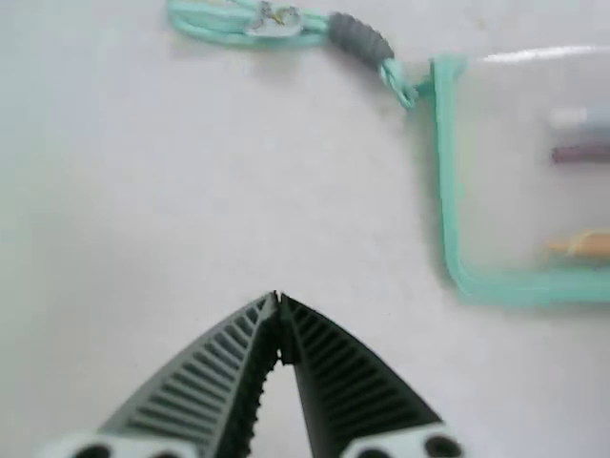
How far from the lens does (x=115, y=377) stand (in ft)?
1.03

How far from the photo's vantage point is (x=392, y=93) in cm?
25.7

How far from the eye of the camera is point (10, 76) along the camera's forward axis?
0.986 feet

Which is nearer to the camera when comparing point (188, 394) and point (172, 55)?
point (188, 394)

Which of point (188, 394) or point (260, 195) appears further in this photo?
point (260, 195)

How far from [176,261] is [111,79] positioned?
12.9 cm

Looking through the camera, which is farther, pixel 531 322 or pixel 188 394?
pixel 531 322

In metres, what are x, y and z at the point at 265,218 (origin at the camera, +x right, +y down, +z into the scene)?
(-0.026, -0.006, 0.280)

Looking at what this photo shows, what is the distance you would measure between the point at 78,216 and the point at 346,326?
0.20m

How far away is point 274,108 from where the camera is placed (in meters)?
0.27

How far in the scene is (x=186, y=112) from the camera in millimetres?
281

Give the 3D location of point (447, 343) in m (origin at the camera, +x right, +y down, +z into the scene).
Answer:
(0.087, 0.071, 0.265)

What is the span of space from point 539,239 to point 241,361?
214 mm

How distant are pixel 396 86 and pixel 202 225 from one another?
152 millimetres

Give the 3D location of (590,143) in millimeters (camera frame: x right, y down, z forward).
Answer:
(159, -47, 241)

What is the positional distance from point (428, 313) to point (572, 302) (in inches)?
3.18

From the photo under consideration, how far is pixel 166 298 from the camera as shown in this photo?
0.983 ft

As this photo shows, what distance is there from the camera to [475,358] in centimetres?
26.2

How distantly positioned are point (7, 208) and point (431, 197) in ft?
0.98

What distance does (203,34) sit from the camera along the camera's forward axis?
0.890 feet

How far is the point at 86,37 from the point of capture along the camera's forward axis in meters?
0.29
